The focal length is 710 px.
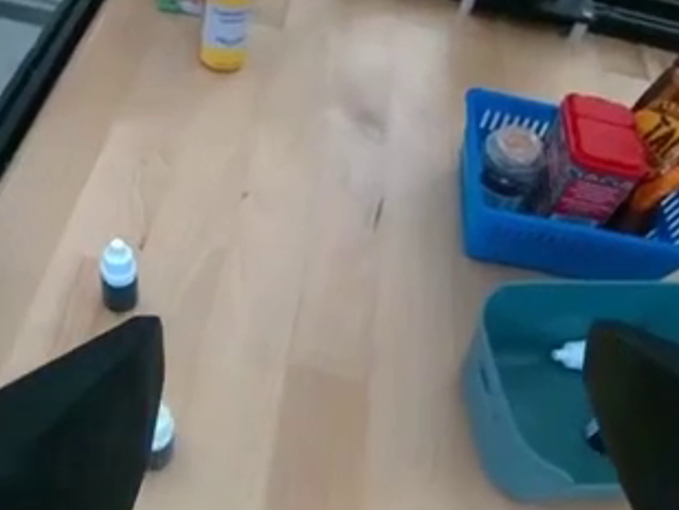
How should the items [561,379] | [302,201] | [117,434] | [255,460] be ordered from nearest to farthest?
[117,434], [255,460], [561,379], [302,201]

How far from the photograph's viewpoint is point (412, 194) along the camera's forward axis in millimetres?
488

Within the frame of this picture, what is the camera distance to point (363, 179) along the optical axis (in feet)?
1.600

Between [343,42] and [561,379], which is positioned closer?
[561,379]

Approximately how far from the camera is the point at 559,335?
0.417 meters

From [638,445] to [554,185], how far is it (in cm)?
37.0

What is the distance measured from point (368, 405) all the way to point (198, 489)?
0.098 metres

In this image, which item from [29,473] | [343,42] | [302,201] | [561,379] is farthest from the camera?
[343,42]

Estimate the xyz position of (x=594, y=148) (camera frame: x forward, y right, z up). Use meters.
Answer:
(0.425, 0.150, 0.063)

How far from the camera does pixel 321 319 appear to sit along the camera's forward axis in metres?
0.410

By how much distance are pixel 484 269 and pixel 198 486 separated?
224mm

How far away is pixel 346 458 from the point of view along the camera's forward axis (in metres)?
0.363

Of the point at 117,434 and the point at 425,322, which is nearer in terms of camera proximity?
the point at 117,434

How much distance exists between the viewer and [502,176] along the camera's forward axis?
0.455 m

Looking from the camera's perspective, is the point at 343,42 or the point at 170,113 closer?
the point at 170,113

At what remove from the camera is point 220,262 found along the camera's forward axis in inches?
16.56

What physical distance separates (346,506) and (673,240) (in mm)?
272

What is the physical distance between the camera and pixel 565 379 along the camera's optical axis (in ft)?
1.370

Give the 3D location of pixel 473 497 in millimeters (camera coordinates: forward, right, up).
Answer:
(365, 67, -122)

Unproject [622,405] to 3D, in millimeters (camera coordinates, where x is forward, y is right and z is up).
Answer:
(98, 38, -20)

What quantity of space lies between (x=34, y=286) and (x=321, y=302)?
0.160 m

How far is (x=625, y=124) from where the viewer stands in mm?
447

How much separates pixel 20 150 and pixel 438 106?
11.98 inches
